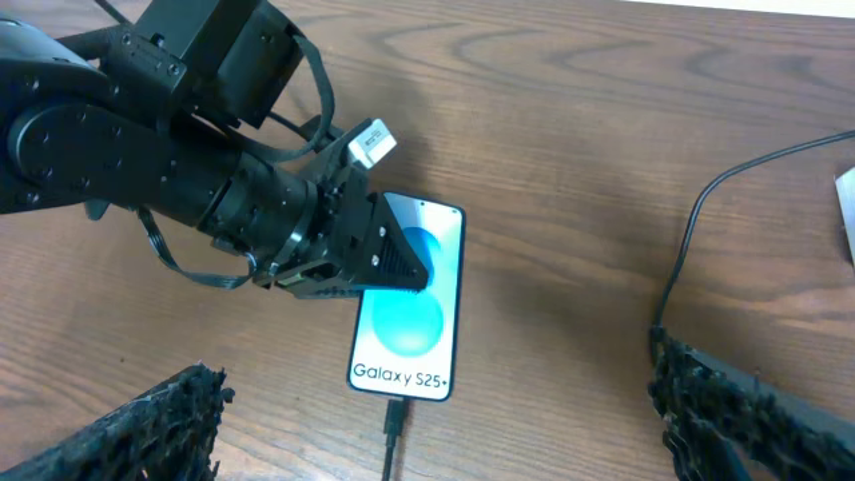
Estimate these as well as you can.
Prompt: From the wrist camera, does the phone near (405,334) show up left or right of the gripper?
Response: left

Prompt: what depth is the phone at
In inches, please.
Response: 12.7 inches

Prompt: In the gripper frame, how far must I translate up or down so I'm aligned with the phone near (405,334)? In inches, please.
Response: down by 5.0 inches

